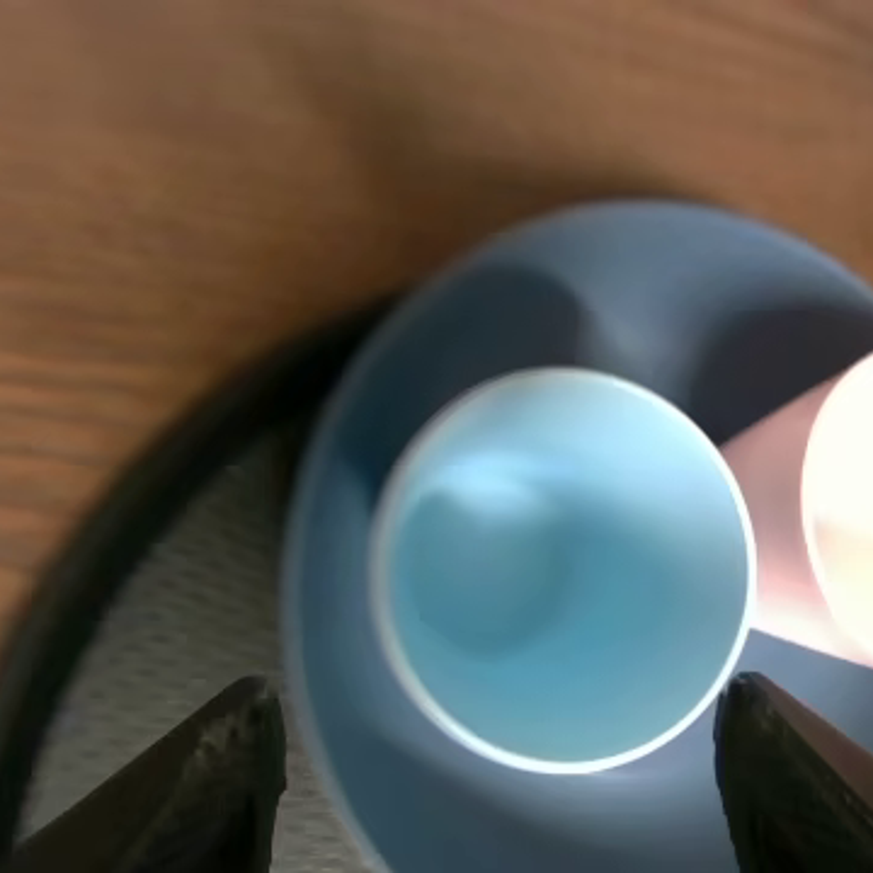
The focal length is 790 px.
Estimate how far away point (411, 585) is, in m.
0.22
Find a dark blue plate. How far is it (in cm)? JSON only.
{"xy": [668, 294], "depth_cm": 22.8}
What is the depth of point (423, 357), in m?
0.20
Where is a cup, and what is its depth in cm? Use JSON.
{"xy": [563, 546], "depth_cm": 23.1}
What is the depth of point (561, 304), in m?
0.22
